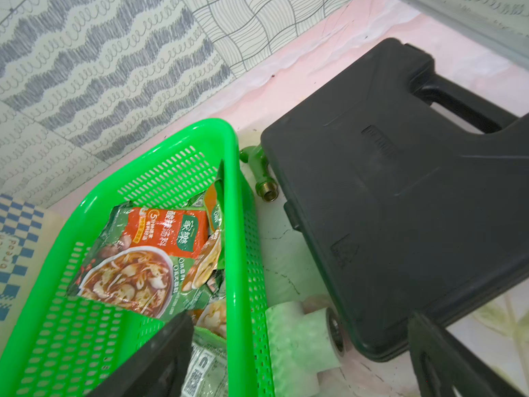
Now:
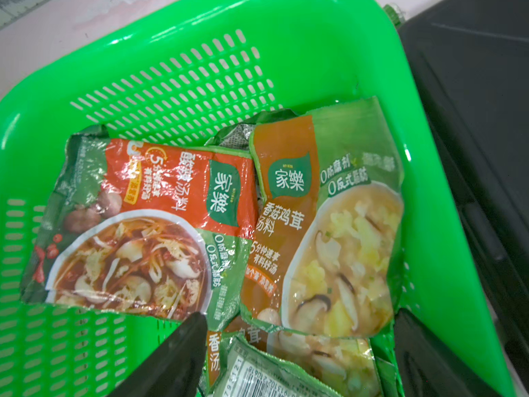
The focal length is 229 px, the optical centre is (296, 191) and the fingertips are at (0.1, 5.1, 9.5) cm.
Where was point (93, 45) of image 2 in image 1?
[131, 162]
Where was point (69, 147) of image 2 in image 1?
[111, 212]
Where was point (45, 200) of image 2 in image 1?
[93, 242]
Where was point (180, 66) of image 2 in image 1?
[167, 165]
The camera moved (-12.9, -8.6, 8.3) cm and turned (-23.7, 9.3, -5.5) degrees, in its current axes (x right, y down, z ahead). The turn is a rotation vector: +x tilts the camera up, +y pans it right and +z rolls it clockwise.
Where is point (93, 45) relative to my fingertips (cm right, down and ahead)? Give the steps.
Same point in image 1: (131, 162)
Lens distortion: small
With the camera's turn undone = (131, 162) rotated by (23.7, -9.3, 5.5) degrees = (35, 13)
Disparity in x = 35 - 93 = -58 px
Pixels from centre = 35 - 296 = -261 px
Depth = (focal length * move right - pixels from centre * move ahead) / disparity = (229 * (-12.9) - (-261) * 8.3) / (-58) = (-2954.1 - (-2166.3)) / (-58) = -787.8 / (-58) = 13.6 cm
Right of the camera: about -12.1 cm
Down from the camera: about -8.1 cm
Offset = (right, down, depth) - fingertips = (-12.1, -8.1, 13.6) - (0.1, 5.1, 9.5) = (-12.2, -13.2, 4.1) cm
Between the fingers? no
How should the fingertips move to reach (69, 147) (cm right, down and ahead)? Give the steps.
Same point in image 1: (111, 212)
Lens distortion: small, but non-square pixels can throw off triangulation
Estimated depth: about 16.3 cm
Right of the camera: about -16.3 cm
Down from the camera: about -2.9 cm
Offset = (right, down, depth) - fingertips = (-16.3, -2.9, 16.3) - (0.1, 5.1, 9.5) = (-16.4, -8.0, 6.8) cm
Between the fingers? no
